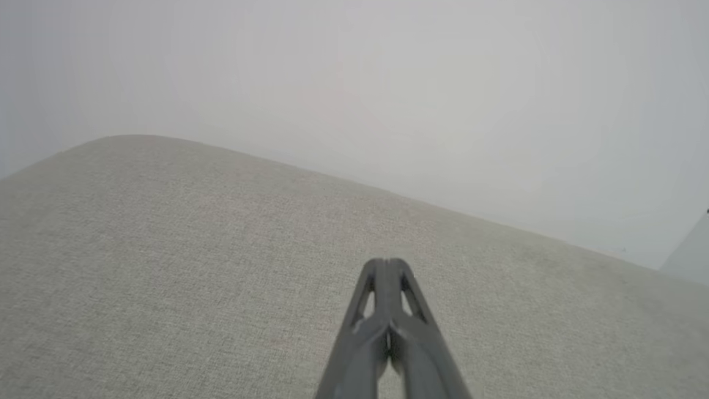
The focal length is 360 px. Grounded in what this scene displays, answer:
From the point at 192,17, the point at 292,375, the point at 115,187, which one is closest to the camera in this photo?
the point at 292,375

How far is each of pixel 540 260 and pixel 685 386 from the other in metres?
0.183

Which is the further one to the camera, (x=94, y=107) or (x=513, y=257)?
(x=94, y=107)

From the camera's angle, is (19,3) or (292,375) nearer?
(292,375)

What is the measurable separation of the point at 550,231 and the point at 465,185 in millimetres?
213

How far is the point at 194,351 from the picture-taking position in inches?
8.69

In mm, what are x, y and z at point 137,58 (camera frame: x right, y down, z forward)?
(-337, -219, 612)

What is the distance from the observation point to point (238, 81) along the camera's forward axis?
2.028 ft

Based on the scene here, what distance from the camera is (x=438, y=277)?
0.330m

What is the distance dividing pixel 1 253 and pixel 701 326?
67.6 centimetres

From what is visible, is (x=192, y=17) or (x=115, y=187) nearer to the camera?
(x=115, y=187)

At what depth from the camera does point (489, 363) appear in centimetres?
25.1

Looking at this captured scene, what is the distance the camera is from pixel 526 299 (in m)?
0.327

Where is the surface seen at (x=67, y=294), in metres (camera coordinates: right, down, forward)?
(-0.187, 0.062, 0.240)

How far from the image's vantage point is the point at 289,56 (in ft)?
1.962

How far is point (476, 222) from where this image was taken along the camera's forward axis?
47.3 cm

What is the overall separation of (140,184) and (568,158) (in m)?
0.661

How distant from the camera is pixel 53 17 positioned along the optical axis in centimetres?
59.3

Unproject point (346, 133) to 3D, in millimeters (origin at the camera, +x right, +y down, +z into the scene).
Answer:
(-12, -113, 641)

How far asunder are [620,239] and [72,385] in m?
0.875

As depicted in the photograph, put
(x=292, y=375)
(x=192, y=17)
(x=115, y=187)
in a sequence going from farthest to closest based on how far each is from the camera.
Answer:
(x=192, y=17), (x=115, y=187), (x=292, y=375)

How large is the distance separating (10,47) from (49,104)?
0.094 meters

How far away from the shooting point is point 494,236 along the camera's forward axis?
439 millimetres
